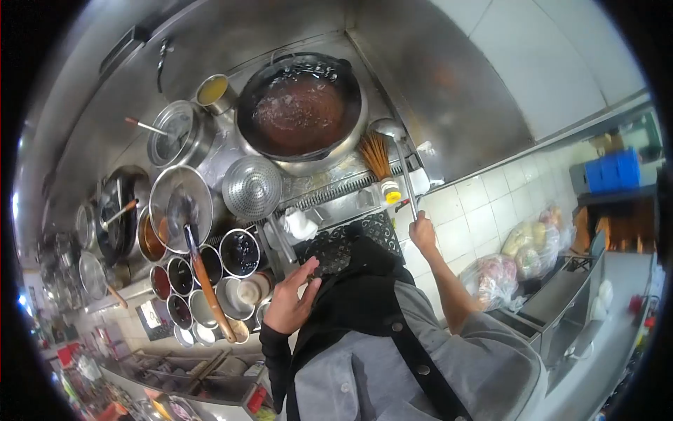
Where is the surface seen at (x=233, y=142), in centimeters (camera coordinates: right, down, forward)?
(-48.4, -32.4, 83.1)

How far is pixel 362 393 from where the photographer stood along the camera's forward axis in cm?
16.8

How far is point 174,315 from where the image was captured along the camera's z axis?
668mm

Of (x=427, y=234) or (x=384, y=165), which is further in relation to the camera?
(x=384, y=165)

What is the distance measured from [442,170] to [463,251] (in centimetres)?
111.2

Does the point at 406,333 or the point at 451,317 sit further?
the point at 451,317

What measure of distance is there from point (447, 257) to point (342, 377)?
5.280 ft

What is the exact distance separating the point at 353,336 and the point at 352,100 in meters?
0.760

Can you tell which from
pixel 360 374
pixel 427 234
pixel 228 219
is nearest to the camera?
pixel 360 374

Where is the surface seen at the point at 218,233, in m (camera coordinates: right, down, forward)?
(-0.431, 0.060, 0.664)

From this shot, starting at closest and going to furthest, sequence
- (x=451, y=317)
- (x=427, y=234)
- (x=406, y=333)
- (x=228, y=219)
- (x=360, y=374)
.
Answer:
(x=360, y=374), (x=406, y=333), (x=451, y=317), (x=427, y=234), (x=228, y=219)

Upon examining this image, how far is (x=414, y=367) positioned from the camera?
0.182 m

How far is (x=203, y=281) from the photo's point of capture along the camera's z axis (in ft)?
1.897

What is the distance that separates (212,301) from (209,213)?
0.929ft

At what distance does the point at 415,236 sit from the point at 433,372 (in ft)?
1.653

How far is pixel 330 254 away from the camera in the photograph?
153.4 cm

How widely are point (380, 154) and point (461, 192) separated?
1.153 meters

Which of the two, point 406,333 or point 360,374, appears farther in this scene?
point 406,333

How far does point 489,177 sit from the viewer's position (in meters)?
1.546

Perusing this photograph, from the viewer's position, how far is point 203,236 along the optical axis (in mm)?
591

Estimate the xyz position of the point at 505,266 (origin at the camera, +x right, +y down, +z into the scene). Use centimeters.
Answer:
(127.9, 39.8, 129.4)

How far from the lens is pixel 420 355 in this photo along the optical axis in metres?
0.197

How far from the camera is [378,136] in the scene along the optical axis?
758 millimetres
